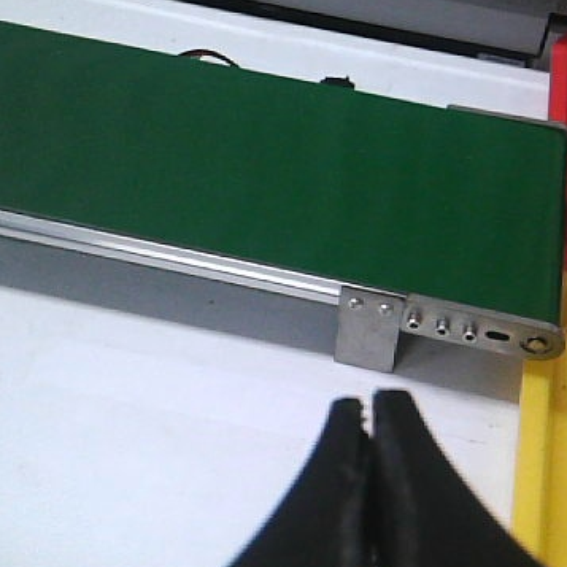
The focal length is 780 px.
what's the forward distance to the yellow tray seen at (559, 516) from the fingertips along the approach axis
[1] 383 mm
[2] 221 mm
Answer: [2]
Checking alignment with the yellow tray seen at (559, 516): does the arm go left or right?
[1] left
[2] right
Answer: [2]
